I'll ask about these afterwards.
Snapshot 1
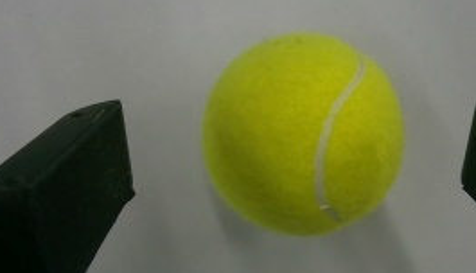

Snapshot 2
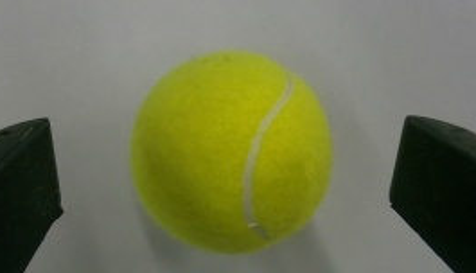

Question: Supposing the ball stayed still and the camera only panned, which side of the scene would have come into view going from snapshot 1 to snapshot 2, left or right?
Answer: Right

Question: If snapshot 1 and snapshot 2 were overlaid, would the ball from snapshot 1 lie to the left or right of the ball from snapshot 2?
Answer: Right

